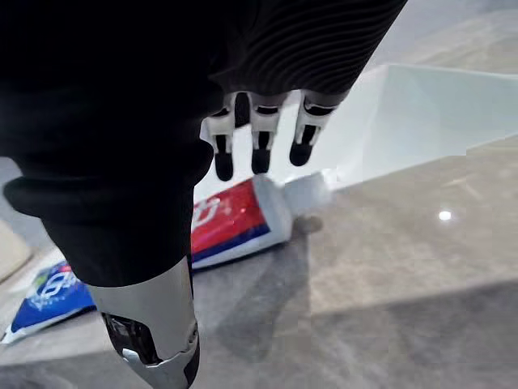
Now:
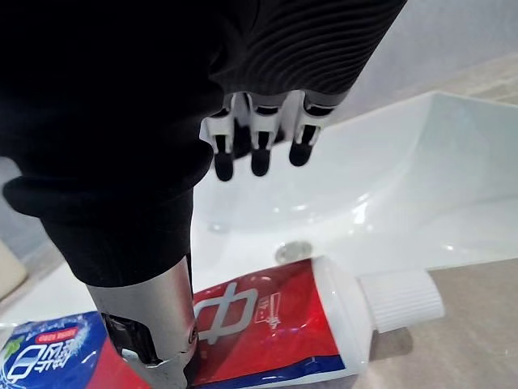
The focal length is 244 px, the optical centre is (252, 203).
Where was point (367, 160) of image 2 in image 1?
[340, 133]
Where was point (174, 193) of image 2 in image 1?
on the gripper
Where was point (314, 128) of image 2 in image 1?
on the gripper
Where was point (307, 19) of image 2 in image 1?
on the gripper
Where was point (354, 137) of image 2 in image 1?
hidden
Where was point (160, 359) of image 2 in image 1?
on the gripper
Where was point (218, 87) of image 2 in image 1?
on the gripper
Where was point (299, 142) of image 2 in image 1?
on the gripper
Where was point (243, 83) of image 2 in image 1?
on the gripper
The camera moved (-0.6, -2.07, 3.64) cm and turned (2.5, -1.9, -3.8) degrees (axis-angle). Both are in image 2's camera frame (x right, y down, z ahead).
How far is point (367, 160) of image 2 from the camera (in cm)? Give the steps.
Match in image 1: (340, 133)
Lens distortion: small
With the camera's turn undone = (340, 133) rotated by (-2.5, 1.9, 3.8) degrees = (352, 150)
Disparity in x = 352 − 367 = -15 px
Pixels from centre = 352 − 252 = 100 px
Depth = (focal length × move right − pixels from centre × move ahead) ÷ disparity = (244 × (-0.6) − 100 × 3.64) ÷ (-15) = (-146.4 − 364) ÷ (-15) = -510.4 ÷ (-15) = 34.0 cm
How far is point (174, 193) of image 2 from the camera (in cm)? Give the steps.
Match in image 1: it moves with the camera, so can't triangulate
Depth ≈ 5.4 cm
